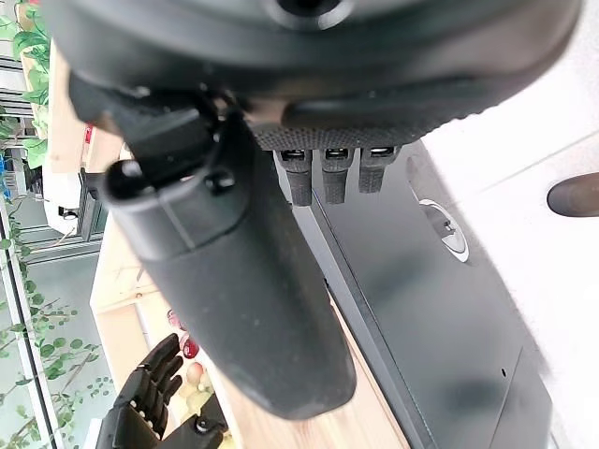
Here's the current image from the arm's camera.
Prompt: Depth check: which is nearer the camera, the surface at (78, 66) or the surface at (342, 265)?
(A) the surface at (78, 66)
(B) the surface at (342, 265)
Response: A

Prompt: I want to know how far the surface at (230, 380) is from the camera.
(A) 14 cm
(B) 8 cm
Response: B

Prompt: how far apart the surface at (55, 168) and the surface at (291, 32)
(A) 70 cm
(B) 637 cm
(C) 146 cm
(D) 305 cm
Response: A

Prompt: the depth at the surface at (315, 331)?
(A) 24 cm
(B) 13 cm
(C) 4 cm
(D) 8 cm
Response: D

